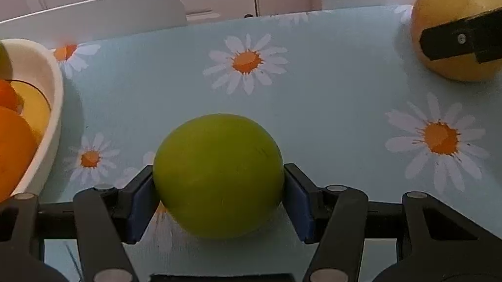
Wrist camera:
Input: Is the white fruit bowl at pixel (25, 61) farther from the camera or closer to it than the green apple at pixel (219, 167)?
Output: farther
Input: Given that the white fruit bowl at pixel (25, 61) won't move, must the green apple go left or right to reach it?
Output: left
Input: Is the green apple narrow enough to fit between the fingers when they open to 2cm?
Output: nope
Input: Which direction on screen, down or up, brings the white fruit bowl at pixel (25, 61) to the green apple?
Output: down
